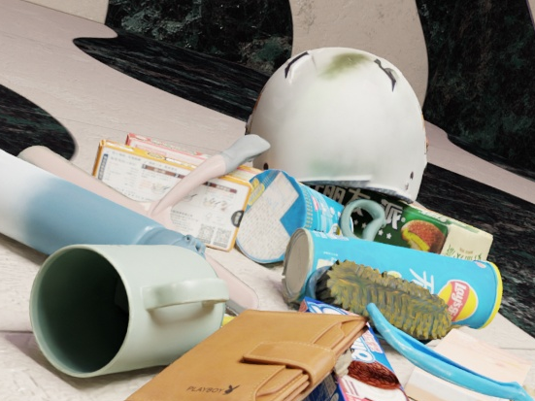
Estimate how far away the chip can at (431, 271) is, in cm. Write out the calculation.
Edge pixels: (284, 263), (501, 295)
Physical span across the line of sight ≈ 21.5 cm
Apparent span = √((501 − 284)² + (295 − 263)²) = 219 px
Focal length ≈ 890 px
Depth = focal length × physical span ÷ apparent span = 890 × 21.5 ÷ 219 = 87.4 cm
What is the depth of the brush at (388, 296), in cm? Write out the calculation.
Edge pixels: (315, 272), (454, 327)
Physical span across the line of sight ≈ 13.4 cm
Apparent span = √((454 − 315)² + (327 − 272)²) = 149 px
Depth = focal length × physical span ÷ apparent span = 890 × 13.4 ÷ 149 = 80.0 cm
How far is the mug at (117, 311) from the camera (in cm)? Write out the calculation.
Edge pixels: (29, 311), (225, 311)
Physical span across the line of sight ≈ 12.8 cm
Apparent span = 225 − 29 = 196 px
Depth = focal length × physical span ÷ apparent span = 890 × 12.8 ÷ 196 = 58.1 cm
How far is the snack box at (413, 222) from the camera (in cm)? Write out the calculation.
Edge pixels: (311, 187), (493, 236)
Physical span across the line of sight ≈ 23.5 cm
Apparent span = √((493 − 311)² + (236 − 187)²) = 188 px
Depth = focal length × physical span ÷ apparent span = 890 × 23.5 ÷ 188 = 111.2 cm
